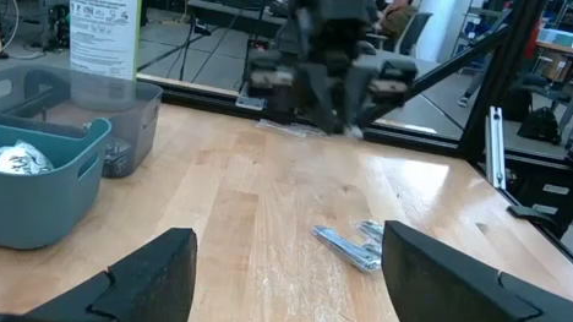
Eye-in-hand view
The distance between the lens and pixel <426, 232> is 479 millimetres.
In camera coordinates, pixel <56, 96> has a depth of 505 millimetres.
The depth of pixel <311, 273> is 363 millimetres.
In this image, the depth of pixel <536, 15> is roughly 660 millimetres.
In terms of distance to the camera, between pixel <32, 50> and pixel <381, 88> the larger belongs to pixel <32, 50>.
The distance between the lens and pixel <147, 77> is 789 millimetres.
